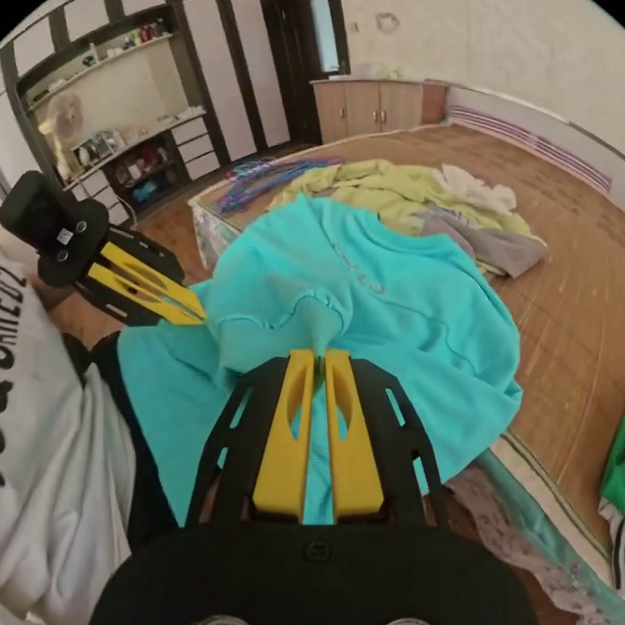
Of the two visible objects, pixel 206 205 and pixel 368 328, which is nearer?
pixel 368 328

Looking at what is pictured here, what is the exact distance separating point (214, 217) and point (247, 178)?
27.0 centimetres

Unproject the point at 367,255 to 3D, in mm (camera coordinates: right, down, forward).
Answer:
(96, -102, 436)

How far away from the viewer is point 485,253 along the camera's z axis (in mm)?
430

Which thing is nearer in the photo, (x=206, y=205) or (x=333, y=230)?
(x=333, y=230)

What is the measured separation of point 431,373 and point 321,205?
0.425 metres

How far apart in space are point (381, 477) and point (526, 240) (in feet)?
2.118

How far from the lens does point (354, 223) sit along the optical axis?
48.6 cm

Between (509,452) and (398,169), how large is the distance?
833 mm

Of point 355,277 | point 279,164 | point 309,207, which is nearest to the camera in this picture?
point 355,277

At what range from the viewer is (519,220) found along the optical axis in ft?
1.625

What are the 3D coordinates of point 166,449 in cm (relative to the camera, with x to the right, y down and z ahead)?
(-16.3, 14.5, 21.9)

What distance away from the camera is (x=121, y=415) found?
0.824 feet

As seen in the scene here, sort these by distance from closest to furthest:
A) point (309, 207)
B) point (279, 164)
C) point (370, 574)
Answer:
point (370, 574), point (309, 207), point (279, 164)

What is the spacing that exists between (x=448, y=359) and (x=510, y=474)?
7.50 inches

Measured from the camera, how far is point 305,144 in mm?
3031

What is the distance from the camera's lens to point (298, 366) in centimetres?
10.2

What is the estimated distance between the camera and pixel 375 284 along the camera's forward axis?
0.399 meters

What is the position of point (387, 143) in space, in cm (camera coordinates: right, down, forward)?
(38.2, -89.9, 114.3)

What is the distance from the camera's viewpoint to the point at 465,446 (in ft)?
0.789

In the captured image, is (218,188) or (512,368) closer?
(512,368)

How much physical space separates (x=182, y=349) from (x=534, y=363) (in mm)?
553

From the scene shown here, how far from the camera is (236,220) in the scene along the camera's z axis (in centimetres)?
70.6
